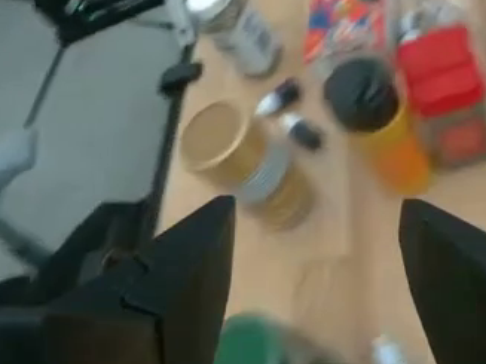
If the white-capped jar at 234,17 were stacked directly on top of the red packet at 442,69, which way would the white-capped jar at 234,17 have to shift sideways in the image: left or right?
=> Right
If a loop walks image rows from top to bottom, which of the red packet at 442,69 or the tan-lidded jar at 226,146 does it hit last?
=> The tan-lidded jar
If I put my fingers on the left side of the white-capped jar at 234,17, from the camera's view, are they between the white-capped jar at 234,17 and the red packet at 442,69?
=> No
A helper must lay a rope straight from the camera to one object. Which requires the shortest rope, the white-capped jar at 234,17 or the dark cap at 361,91?
=> The dark cap
Suppose someone exchanges the positions of the dark cap at 361,91 and the tan-lidded jar at 226,146; where would the tan-lidded jar at 226,146 sit relative to the dark cap at 361,91 in the photo, left or right?
=> Right
